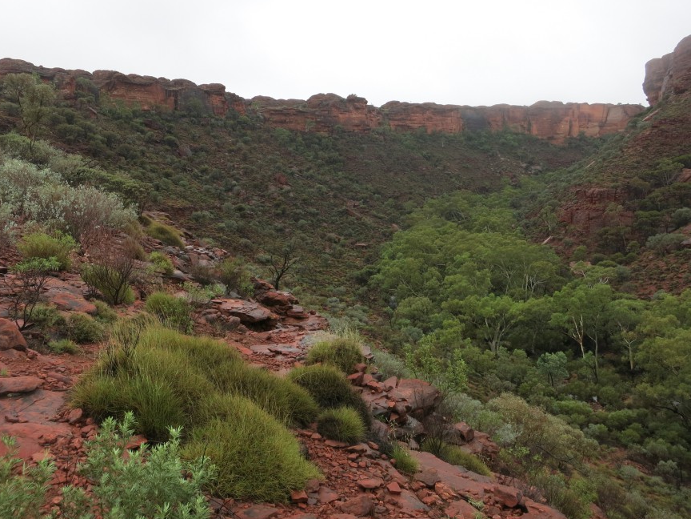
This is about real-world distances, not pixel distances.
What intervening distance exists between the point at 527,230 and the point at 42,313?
37.0m

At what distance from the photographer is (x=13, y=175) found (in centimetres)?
900

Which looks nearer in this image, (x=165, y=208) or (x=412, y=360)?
(x=412, y=360)

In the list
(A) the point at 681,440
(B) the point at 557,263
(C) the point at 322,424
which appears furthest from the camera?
(B) the point at 557,263

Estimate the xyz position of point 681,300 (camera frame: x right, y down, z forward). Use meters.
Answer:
(15.85, 1.90, 19.53)

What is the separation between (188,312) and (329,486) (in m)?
3.68

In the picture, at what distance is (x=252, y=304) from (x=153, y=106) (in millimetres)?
38009

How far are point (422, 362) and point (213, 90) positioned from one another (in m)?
44.1

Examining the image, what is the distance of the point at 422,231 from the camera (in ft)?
108

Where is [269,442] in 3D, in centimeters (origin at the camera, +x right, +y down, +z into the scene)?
(-60, 143, 306)

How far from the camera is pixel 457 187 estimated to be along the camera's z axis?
47095 millimetres

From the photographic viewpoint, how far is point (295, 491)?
3.03 metres

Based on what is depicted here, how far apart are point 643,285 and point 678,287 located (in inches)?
71.3

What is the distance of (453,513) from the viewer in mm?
3551

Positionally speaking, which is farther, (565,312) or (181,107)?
(181,107)

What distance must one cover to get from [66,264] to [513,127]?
74.1 meters

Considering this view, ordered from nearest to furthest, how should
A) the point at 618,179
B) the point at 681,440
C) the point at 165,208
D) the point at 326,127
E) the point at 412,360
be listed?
the point at 412,360, the point at 681,440, the point at 165,208, the point at 618,179, the point at 326,127

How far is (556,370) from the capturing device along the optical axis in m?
19.2

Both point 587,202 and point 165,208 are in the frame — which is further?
point 587,202

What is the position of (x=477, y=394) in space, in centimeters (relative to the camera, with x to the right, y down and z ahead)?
(461, 471, 1414)

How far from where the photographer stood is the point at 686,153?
31.4m

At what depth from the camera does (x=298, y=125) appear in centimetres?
4831

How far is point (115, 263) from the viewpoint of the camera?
6318mm
